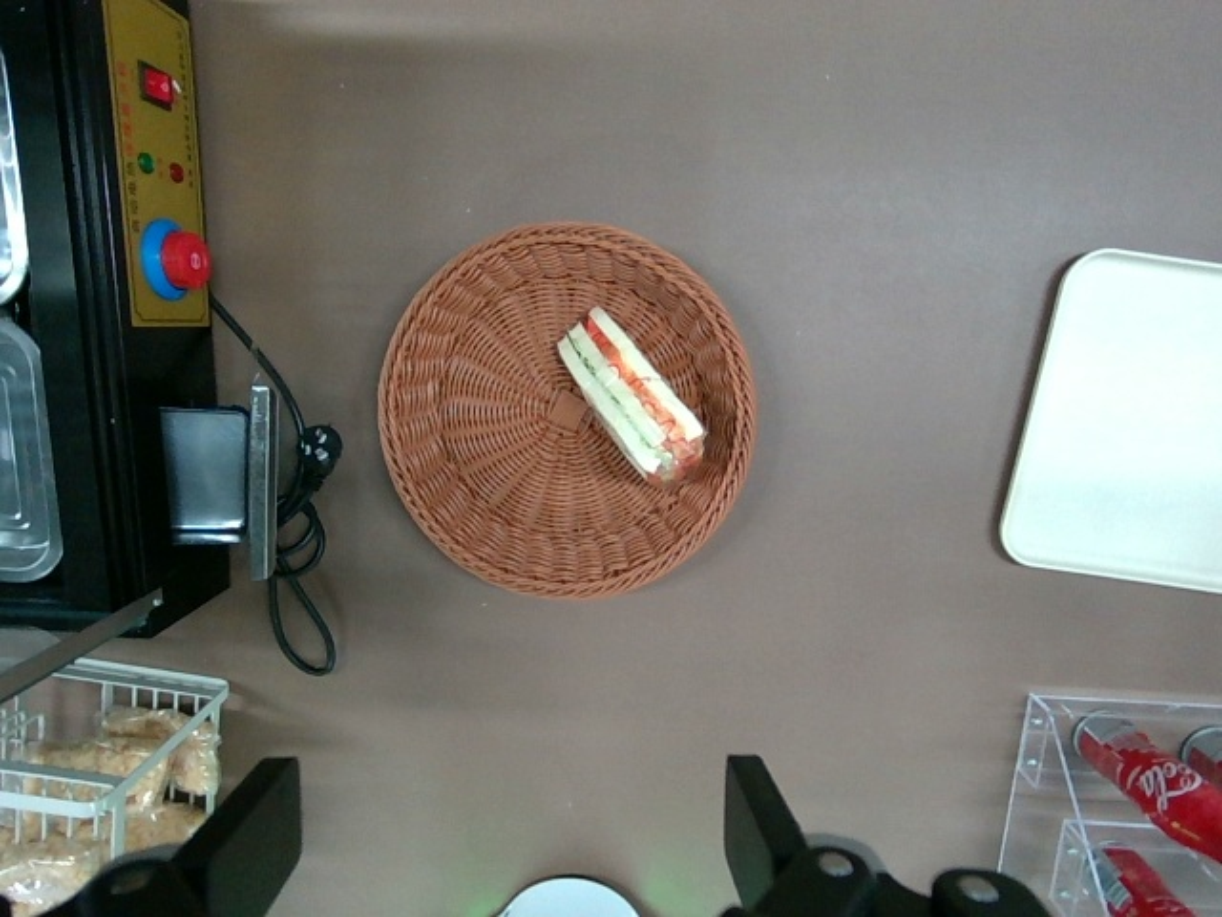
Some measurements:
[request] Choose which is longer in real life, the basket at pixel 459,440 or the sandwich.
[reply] The basket.
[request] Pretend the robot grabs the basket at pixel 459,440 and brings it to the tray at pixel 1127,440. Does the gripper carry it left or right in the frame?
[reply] Right.
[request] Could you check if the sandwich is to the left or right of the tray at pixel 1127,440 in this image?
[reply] Left.
